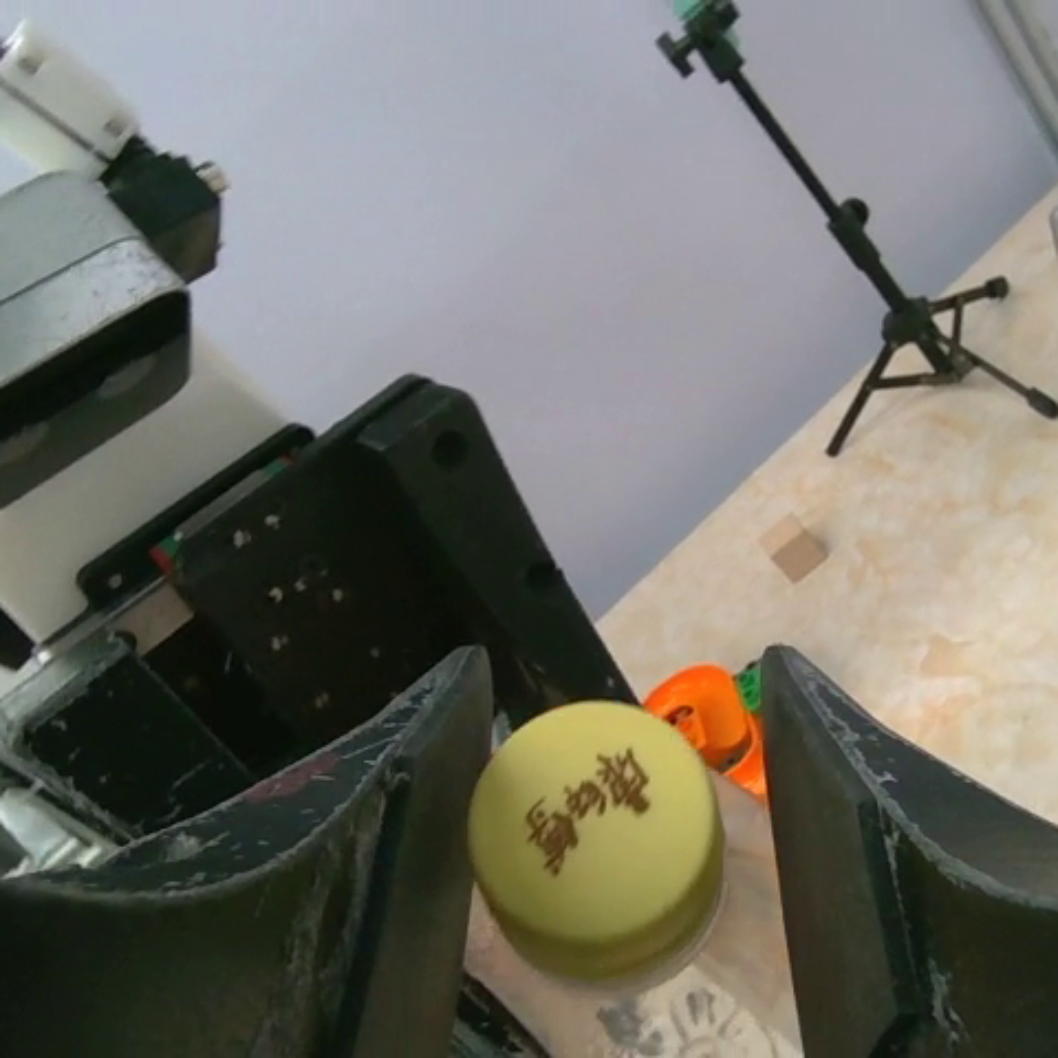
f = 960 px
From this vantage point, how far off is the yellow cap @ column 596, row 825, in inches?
4.2
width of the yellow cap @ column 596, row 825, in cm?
2.8
